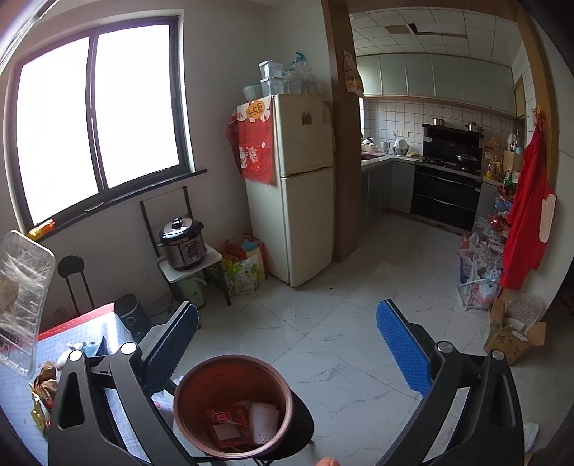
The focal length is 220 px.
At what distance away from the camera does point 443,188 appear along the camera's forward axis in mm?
2145

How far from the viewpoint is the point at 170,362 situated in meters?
0.076

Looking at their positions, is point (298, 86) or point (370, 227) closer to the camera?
point (298, 86)

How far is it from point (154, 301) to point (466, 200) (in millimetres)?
3385

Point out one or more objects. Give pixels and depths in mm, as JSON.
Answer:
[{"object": "bin", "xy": [233, 398], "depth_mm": 482}, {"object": "fridge", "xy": [301, 186], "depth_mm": 1387}, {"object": "pressure cooker", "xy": [182, 243], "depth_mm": 1171}]

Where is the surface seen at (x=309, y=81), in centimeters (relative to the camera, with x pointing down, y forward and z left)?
(-104.1, 119.0, -15.7)

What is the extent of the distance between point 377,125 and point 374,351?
319.2 centimetres

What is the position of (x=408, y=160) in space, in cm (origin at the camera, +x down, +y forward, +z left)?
(-98.2, 235.7, -154.8)

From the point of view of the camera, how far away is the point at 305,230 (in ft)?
5.080

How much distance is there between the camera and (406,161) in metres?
2.396

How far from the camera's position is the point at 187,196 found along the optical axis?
4.833 feet

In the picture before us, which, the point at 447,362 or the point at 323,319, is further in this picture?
the point at 323,319

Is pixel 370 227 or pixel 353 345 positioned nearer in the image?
pixel 353 345

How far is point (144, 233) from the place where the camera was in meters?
1.332

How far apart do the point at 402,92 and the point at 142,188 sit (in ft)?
10.317

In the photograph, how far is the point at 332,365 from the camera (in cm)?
107.6

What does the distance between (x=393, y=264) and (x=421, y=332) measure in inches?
79.73

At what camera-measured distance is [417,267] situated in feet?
5.756
